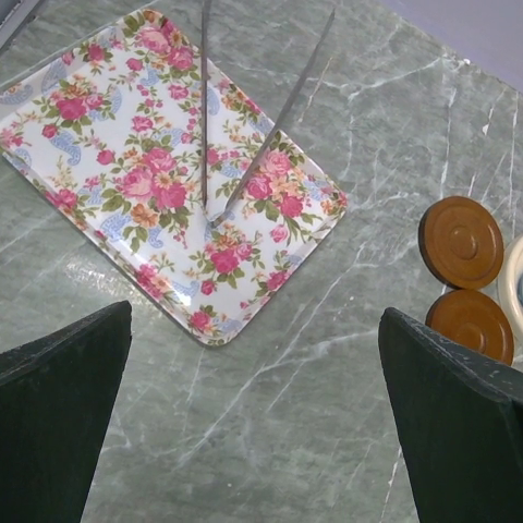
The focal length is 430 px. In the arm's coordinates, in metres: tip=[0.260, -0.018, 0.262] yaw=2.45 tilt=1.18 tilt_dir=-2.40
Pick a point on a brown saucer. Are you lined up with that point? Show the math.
Brown saucer: pixel (464, 316)
Spot straight below the gripper: (177, 356)
Error right in the image ≈ 0.304 m
Error up in the image ≈ 0.050 m
Image right, in the arm's axes = (cos(yaw), sin(yaw)) = (cos(2.45), sin(2.45)) = (-0.770, 0.638)
Image up, in the arm's axes = (-sin(yaw), cos(yaw)) = (-0.638, -0.770)
Move = error right * image right + error up * image up = 0.304 * (-0.770, 0.638) + 0.050 * (-0.638, -0.770) = (-0.266, 0.155) m
Target = tip + move = (0.260, -0.018) + (-0.266, 0.155) = (-0.006, 0.137) m
Length of the move = sqrt((-0.266)^2 + 0.155^2) = 0.308 m
Lined up (within 0.02 m)? 0.308 >= 0.02, so no
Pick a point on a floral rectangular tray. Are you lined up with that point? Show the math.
Floral rectangular tray: pixel (99, 128)
Spot straight below the gripper: (177, 356)
Error right in the image ≈ -0.088 m
Error up in the image ≈ 0.207 m
Image right, in the arm's axes = (cos(yaw), sin(yaw)) = (cos(2.45), sin(2.45)) = (-0.770, 0.638)
Image up, in the arm's axes = (-sin(yaw), cos(yaw)) = (-0.638, -0.770)
Move = error right * image right + error up * image up = -0.088 * (-0.770, 0.638) + 0.207 * (-0.638, -0.770) = (-0.064, -0.216) m
Target = tip + move = (0.260, -0.018) + (-0.064, -0.216) = (0.196, -0.234) m
Length of the move = sqrt((-0.064)^2 + (-0.216)^2) = 0.225 m
Lined up (within 0.02 m)? 0.225 >= 0.02, so no
